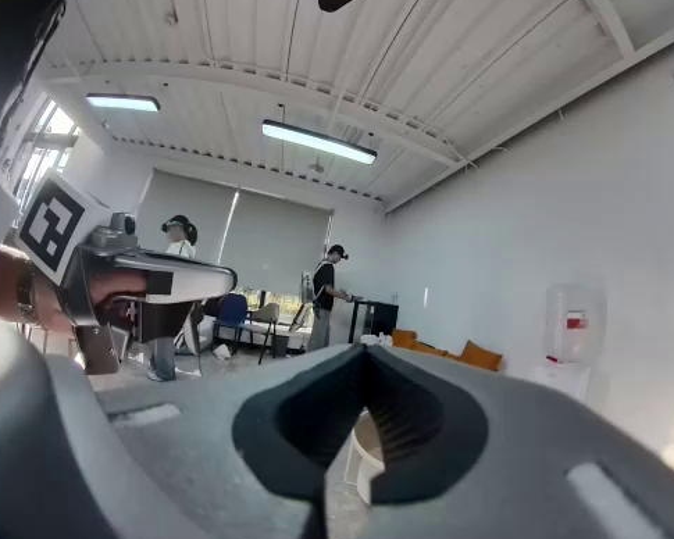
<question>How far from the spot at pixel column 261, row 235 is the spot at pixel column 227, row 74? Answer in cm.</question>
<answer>Around 257.5 cm</answer>
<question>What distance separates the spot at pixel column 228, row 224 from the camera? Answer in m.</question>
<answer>Around 3.539 m</answer>
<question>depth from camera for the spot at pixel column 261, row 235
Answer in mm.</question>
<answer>Around 3670 mm</answer>
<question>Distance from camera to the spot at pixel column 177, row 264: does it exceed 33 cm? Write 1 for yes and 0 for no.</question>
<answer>0</answer>
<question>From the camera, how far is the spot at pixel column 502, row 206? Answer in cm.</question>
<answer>Around 157.6 cm</answer>
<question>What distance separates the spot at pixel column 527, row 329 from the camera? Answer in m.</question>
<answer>Around 1.237 m</answer>
